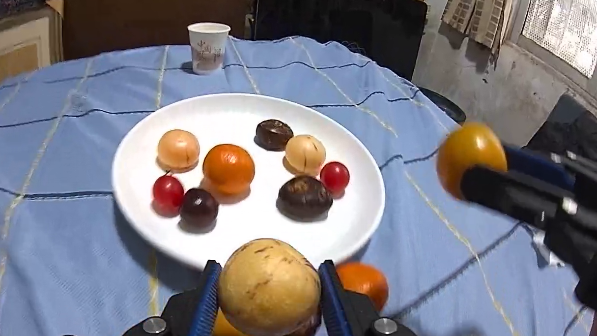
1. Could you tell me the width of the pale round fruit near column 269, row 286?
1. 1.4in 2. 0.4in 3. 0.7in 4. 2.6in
1
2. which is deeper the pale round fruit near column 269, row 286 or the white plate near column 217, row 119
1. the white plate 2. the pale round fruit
1
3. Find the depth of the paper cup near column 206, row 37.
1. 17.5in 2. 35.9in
1
